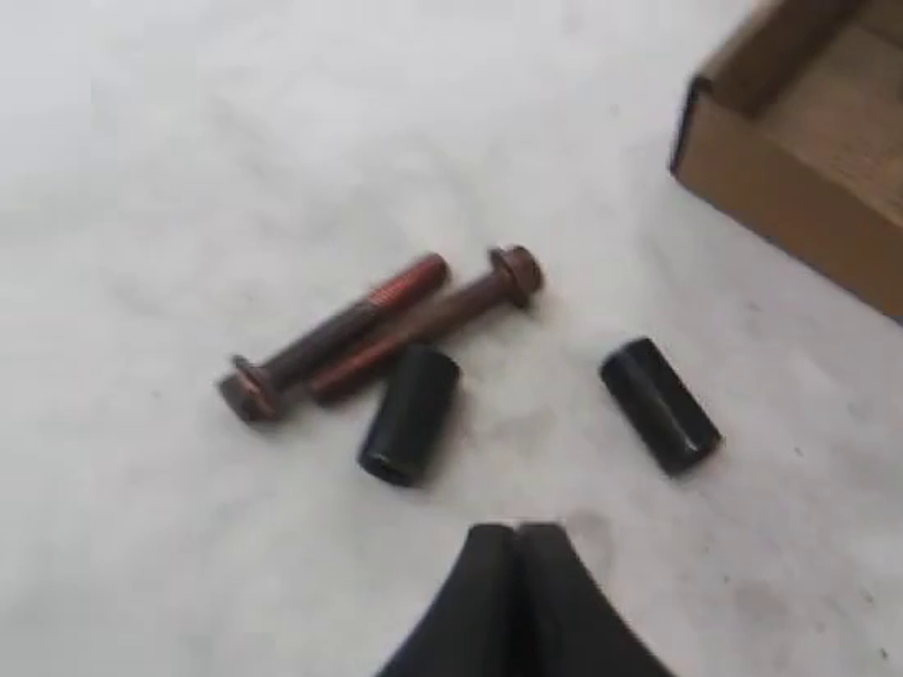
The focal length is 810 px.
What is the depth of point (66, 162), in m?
0.260
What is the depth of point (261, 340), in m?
0.235
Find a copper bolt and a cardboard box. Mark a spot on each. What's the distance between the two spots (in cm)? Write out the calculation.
Copper bolt: pixel (515, 278), depth ≈ 23.1 cm
Cardboard box: pixel (819, 134), depth ≈ 28.2 cm
Gap in the image plane ≈ 11.9 cm
Depth gap = 28.2 − 23.1 = 5.1 cm
Total distance = √(gap in the image plane² + depth gap²) = √(11.9² + 5.1²) = 12.9 cm
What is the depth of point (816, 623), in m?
0.207
